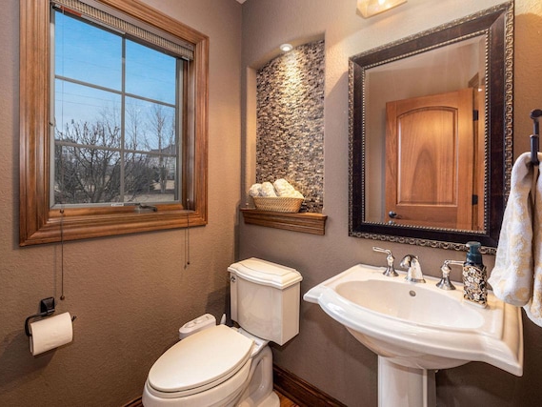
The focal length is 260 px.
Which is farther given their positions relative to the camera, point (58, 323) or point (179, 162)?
point (179, 162)

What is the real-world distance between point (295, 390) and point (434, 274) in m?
1.11

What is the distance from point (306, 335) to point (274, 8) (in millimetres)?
2050

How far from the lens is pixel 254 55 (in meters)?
1.81

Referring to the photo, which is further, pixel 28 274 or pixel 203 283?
pixel 203 283

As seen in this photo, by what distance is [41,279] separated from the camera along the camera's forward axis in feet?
3.80

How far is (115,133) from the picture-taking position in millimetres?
1451

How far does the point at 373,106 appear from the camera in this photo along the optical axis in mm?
1249

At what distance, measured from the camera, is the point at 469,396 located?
3.32ft

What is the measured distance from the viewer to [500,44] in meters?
0.92

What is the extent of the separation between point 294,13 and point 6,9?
1341 mm

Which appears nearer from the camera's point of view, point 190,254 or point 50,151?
point 50,151

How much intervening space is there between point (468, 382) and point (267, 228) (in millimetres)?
1216

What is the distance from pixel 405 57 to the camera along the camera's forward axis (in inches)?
45.1

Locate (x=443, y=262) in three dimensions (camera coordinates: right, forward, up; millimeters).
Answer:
(711, 1050, -243)

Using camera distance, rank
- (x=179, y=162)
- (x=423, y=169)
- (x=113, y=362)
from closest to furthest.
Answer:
(x=423, y=169) < (x=113, y=362) < (x=179, y=162)

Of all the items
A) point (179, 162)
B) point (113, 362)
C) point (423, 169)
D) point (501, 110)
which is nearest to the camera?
point (501, 110)

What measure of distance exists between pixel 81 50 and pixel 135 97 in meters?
0.30

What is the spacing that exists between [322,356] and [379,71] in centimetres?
152

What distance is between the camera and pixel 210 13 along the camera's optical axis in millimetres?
1719

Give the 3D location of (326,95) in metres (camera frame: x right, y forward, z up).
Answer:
(0.30, 1.41, 0.59)

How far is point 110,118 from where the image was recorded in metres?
1.43

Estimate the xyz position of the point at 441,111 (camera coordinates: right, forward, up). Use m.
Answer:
(0.71, 1.07, 0.38)
